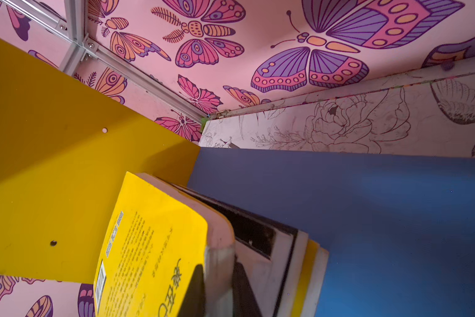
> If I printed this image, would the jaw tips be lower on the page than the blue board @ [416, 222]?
Yes
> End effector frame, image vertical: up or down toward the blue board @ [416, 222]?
Up
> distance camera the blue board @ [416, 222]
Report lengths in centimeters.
About 10.4cm
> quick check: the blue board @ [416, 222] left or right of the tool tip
Right
